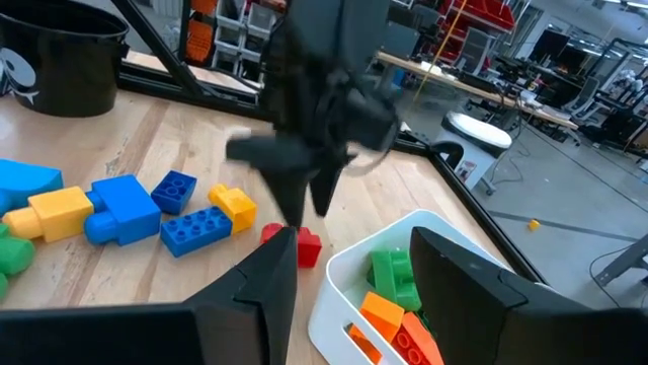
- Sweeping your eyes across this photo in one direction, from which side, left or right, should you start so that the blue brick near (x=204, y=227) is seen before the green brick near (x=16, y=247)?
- right
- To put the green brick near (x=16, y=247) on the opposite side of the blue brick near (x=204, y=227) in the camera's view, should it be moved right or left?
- right
